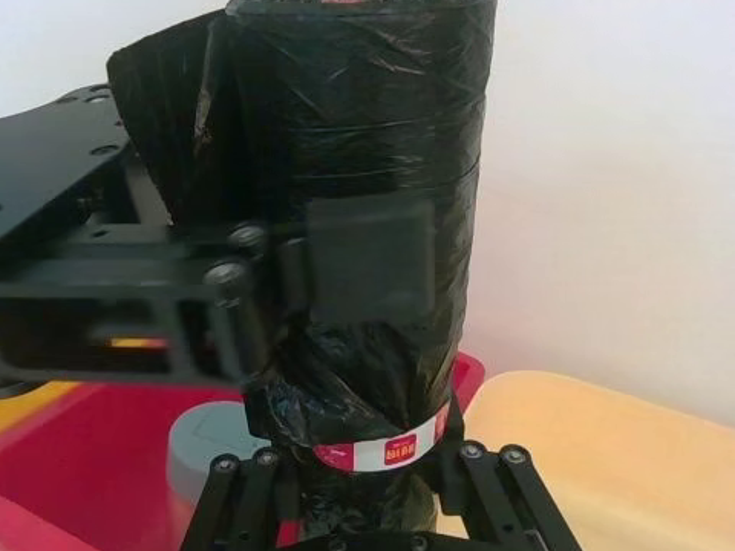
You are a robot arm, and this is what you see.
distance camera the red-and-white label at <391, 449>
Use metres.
0.139 metres
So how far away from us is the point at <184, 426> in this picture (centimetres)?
26.7 centimetres
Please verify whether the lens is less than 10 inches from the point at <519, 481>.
yes
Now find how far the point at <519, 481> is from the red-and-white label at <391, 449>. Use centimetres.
3.2 centimetres
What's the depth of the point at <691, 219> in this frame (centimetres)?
39.8 centimetres
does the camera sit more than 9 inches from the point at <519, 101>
yes
